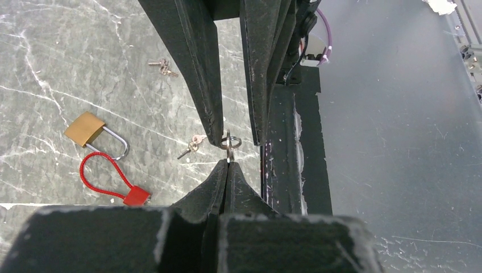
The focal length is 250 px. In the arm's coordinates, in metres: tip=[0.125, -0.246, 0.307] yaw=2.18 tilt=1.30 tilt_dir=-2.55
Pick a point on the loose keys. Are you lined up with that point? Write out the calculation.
Loose keys: pixel (191, 145)
Spot straight below the gripper: (224, 217)
Gap right in the image ≈ -0.067 m
Gap up in the image ≈ 0.126 m
Image right, in the arm's axes = (cos(yaw), sin(yaw)) = (cos(2.18), sin(2.18)) = (-0.572, 0.820)
Image up, in the arm's axes = (-sin(yaw), cos(yaw)) = (-0.820, -0.572)
Move = gap right × image right + gap up × image up = -0.067 × (-0.572, 0.820) + 0.126 × (-0.820, -0.572) = (-0.065, -0.127) m
New position = tip + move = (0.125, -0.246) + (-0.065, -0.127) = (0.060, -0.373) m
Length of the move = √((-0.065)² + (-0.127)²) = 0.143 m
Lined up (within 0.02 m)? 0.143 ≥ 0.02, so no
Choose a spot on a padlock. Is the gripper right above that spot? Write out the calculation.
Padlock: pixel (84, 128)
Spot straight below the gripper: (224, 217)
Gap right in the image ≈ -0.259 m
Gap up in the image ≈ 0.144 m
Image right, in the arm's axes = (cos(yaw), sin(yaw)) = (cos(2.18), sin(2.18)) = (-0.572, 0.820)
Image up, in the arm's axes = (-sin(yaw), cos(yaw)) = (-0.820, -0.572)
Move = gap right × image right + gap up × image up = -0.259 × (-0.572, 0.820) + 0.144 × (-0.820, -0.572) = (0.030, -0.295) m
New position = tip + move = (0.125, -0.246) + (0.030, -0.295) = (0.155, -0.541) m
Length of the move = √(0.030² + (-0.295)²) = 0.297 m
Lined up (within 0.02 m)? 0.297 ≥ 0.02, so no
